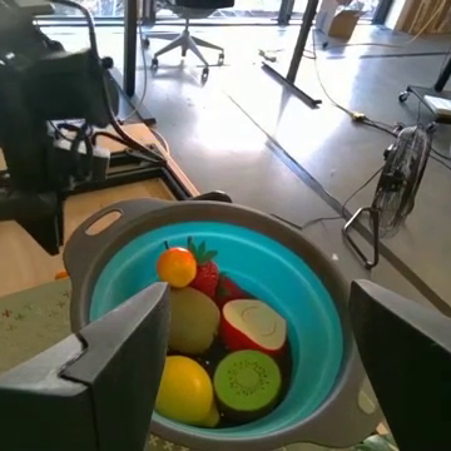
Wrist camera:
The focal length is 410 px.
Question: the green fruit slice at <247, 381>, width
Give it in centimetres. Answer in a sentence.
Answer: In reality, the green fruit slice at <247, 381> is 4.5 cm wide.

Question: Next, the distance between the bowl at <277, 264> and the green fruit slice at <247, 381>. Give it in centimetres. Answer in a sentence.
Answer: The Euclidean distance from the bowl at <277, 264> to the green fruit slice at <247, 381> measures 10.9 cm.

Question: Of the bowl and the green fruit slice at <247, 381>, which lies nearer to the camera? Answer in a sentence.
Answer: Between the bowl and the green fruit slice at <247, 381>, the one that comes first in depth is the green fruit slice.

